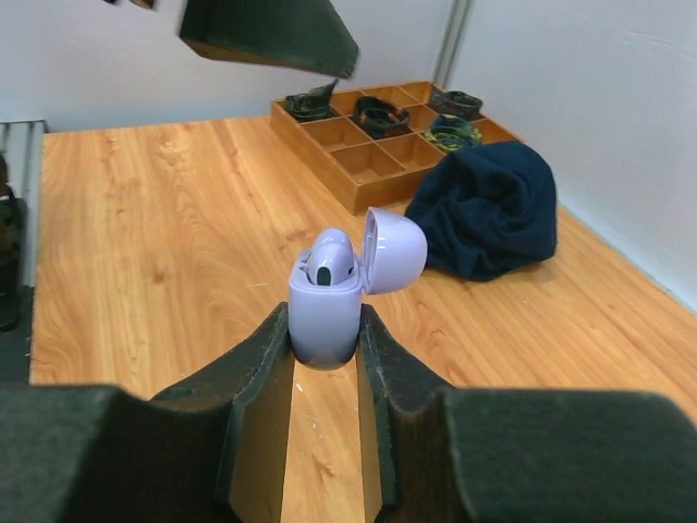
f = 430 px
The spot at [418, 98] and the spot at [113, 160]: which of them is farther from the lens?
=> The spot at [418, 98]
how far between the spot at [541, 131] and the spot at [418, 98]
Measure in m.
=> 0.248 metres
Guess how far the spot at [146, 182] is from the lens. Measure in m.
=> 0.572 metres
nearer the camera? the spot at [603, 117] or the spot at [541, 131]
=> The spot at [603, 117]
Along the viewing direction, how far away is the spot at [638, 347], in m?
=> 0.475 metres
